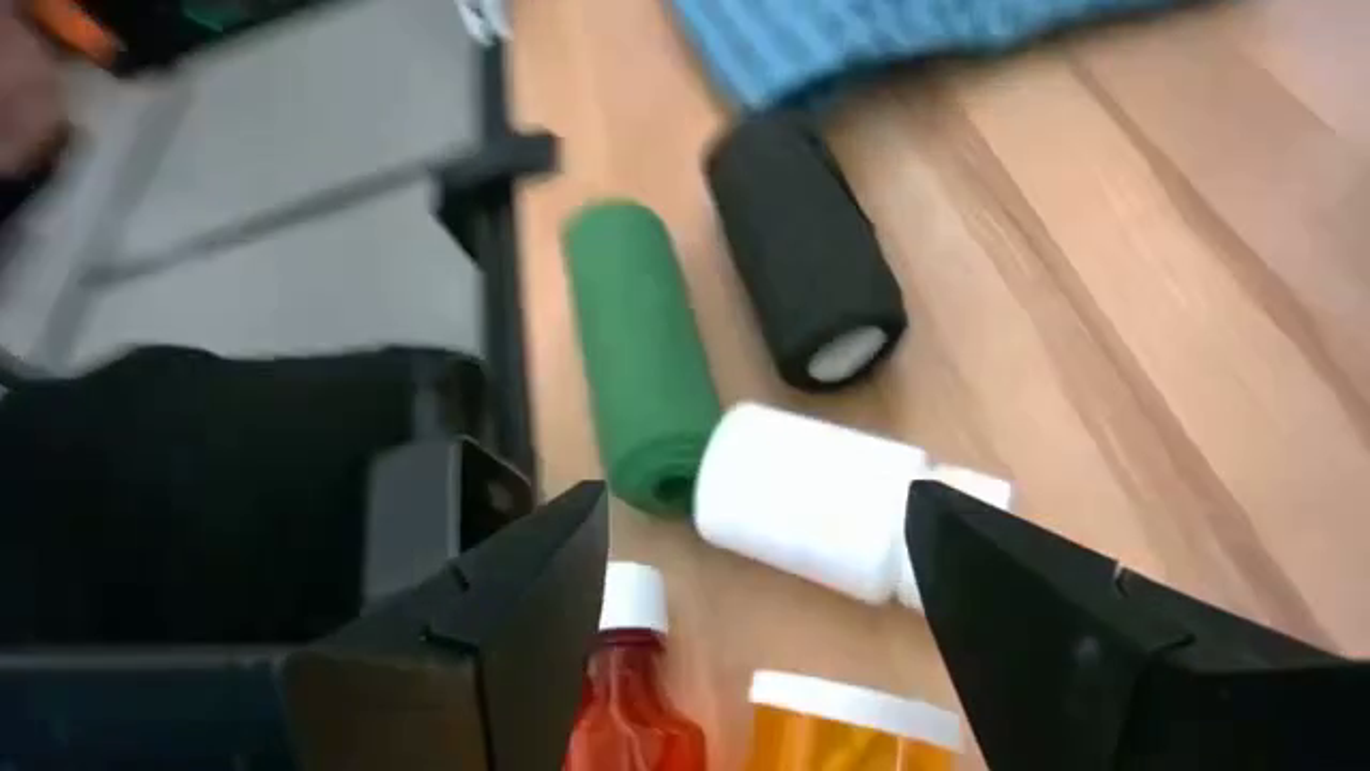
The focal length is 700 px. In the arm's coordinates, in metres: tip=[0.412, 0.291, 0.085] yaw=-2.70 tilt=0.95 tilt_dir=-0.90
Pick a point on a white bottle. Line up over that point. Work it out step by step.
White bottle: at (810, 500)
Going straight down, the gripper lands at: (827, 626)
Gap right in the image: about 0.002 m
Gap up in the image: about 0.021 m
Image right, in the arm's axes = (cos(yaw), sin(yaw)) = (cos(-2.70), sin(-2.70)) = (-0.904, -0.427)
Image up, in the arm's axes = (-sin(yaw), cos(yaw)) = (0.427, -0.904)
Move = gap right * image right + gap up * image up = 0.002 * (-0.904, -0.427) + 0.021 * (0.427, -0.904) = (0.007, -0.020) m
Target = tip + move = (0.412, 0.291) + (0.007, -0.020) = (0.419, 0.271) m
Length of the move = sqrt(0.007^2 + (-0.020)^2) = 0.021 m
Lined up before moving (within 0.02 m)? 0.021 >= 0.02, so no
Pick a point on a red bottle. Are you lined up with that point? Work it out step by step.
Red bottle: at (628, 686)
Going straight down, the gripper lands at: (827, 626)
Gap right in the image: about -0.045 m
Gap up in the image: about -0.015 m
Image right, in the arm's axes = (cos(yaw), sin(yaw)) = (cos(-2.70), sin(-2.70)) = (-0.904, -0.427)
Image up, in the arm's axes = (-sin(yaw), cos(yaw)) = (0.427, -0.904)
Move = gap right * image right + gap up * image up = -0.045 * (-0.904, -0.427) + (-0.015) * (0.427, -0.904) = (0.034, 0.033) m
Target = tip + move = (0.412, 0.291) + (0.034, 0.033) = (0.446, 0.324) m
Length of the move = sqrt(0.034^2 + 0.033^2) = 0.047 m
Lined up (within 0.02 m)? 0.047 >= 0.02, so no
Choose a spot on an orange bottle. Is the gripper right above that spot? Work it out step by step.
Orange bottle: at (842, 724)
Going straight down, the gripper lands at: (827, 626)
Gap right in the image: about 0.004 m
Gap up in the image: about -0.026 m
Image right, in the arm's axes = (cos(yaw), sin(yaw)) = (cos(-2.70), sin(-2.70)) = (-0.904, -0.427)
Image up, in the arm's axes = (-sin(yaw), cos(yaw)) = (0.427, -0.904)
Move = gap right * image right + gap up * image up = 0.004 * (-0.904, -0.427) + (-0.026) * (0.427, -0.904) = (-0.015, 0.022) m
Target = tip + move = (0.412, 0.291) + (-0.015, 0.022) = (0.397, 0.313) m
Length of the move = sqrt((-0.015)^2 + 0.022^2) = 0.027 m
Lined up (within 0.02 m)? 0.027 >= 0.02, so no
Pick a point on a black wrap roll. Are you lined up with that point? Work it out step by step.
Black wrap roll: at (803, 245)
Going straight down, the gripper lands at: (827, 626)
Gap right in the image: about 0.007 m, ignoring height (the point only appears left of the landing spot because of the viewpoint)
Gap up in the image: about 0.099 m
Image right, in the arm's axes = (cos(yaw), sin(yaw)) = (cos(-2.70), sin(-2.70)) = (-0.904, -0.427)
Image up, in the arm's axes = (-sin(yaw), cos(yaw)) = (0.427, -0.904)
Move = gap right * image right + gap up * image up = 0.007 * (-0.904, -0.427) + 0.099 * (0.427, -0.904) = (0.036, -0.092) m
Target = tip + move = (0.412, 0.291) + (0.036, -0.092) = (0.448, 0.199) m
Length of the move = sqrt(0.036^2 + (-0.092)^2) = 0.099 m
Lined up (within 0.02 m)? 0.099 >= 0.02, so no
